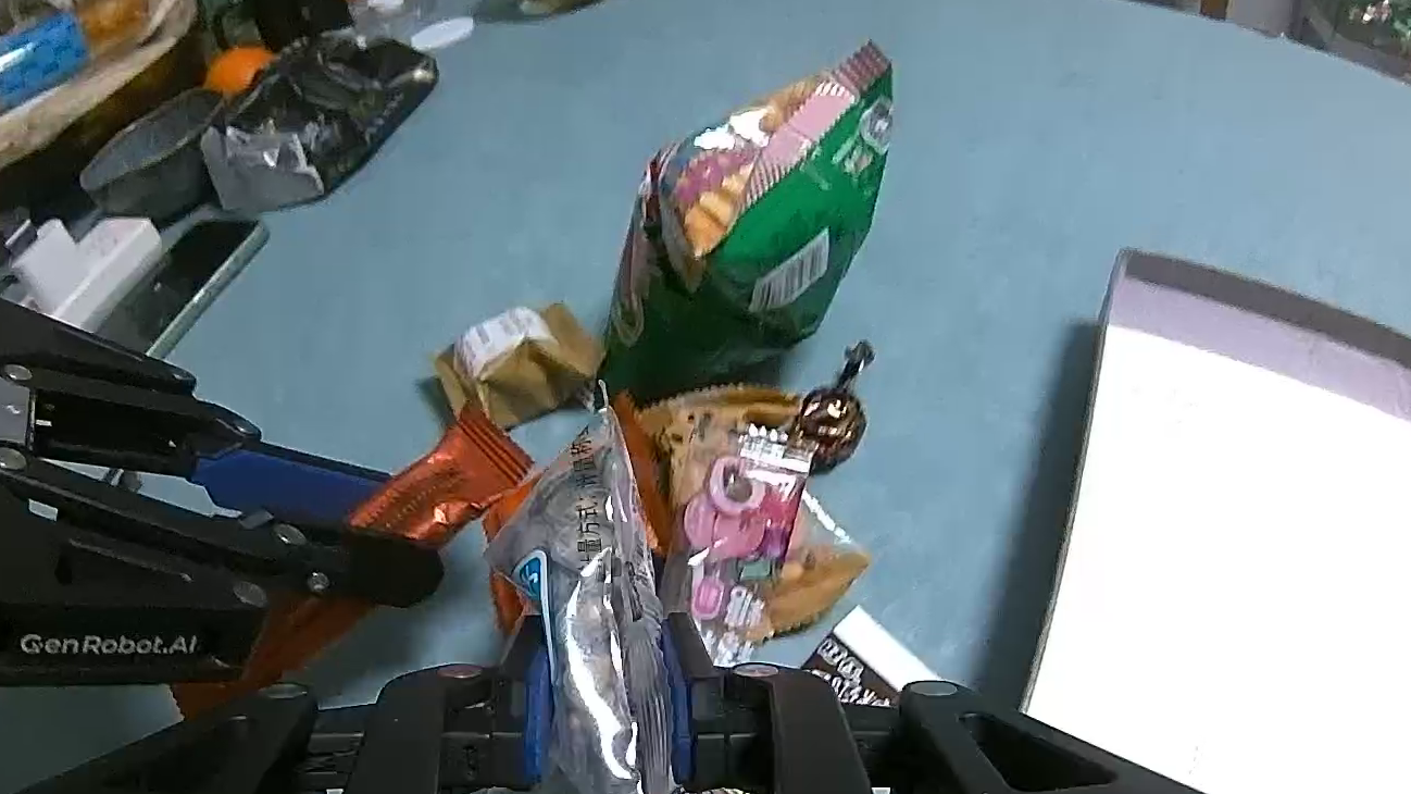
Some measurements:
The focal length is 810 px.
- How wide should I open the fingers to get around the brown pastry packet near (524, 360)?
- 5.7 centimeters
